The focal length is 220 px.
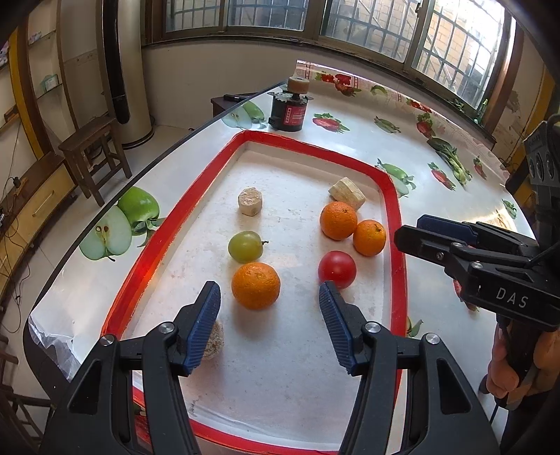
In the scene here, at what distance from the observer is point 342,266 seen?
0.525ft

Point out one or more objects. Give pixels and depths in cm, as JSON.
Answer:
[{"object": "short beige corncob stub", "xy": [250, 201], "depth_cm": 20.1}, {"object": "red label", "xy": [291, 114], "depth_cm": 31.1}, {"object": "pale green grape", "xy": [245, 246], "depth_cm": 16.8}, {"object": "red tomato", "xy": [336, 268], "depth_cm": 15.9}, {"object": "glossy white bench", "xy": [350, 139], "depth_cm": 35.0}, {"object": "large orange", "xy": [256, 285], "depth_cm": 14.1}]

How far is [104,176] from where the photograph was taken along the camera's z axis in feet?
4.055

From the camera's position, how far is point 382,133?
0.404 meters

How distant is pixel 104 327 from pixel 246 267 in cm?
11.3

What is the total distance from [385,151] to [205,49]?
60.11 inches

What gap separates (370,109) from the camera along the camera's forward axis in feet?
1.599

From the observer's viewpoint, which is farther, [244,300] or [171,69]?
[171,69]

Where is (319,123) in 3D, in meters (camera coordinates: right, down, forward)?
(0.097, -0.205, 0.374)

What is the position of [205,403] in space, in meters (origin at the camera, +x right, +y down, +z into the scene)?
(-0.044, 0.121, 0.109)

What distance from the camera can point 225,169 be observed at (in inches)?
9.67

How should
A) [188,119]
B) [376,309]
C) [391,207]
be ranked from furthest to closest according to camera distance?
[188,119] → [391,207] → [376,309]

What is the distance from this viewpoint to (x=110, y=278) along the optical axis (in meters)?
0.149

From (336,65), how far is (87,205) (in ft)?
6.138

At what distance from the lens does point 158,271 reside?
0.160m

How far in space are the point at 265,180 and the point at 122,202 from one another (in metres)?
0.160

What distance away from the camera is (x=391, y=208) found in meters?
0.224

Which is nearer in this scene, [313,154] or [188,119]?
[313,154]
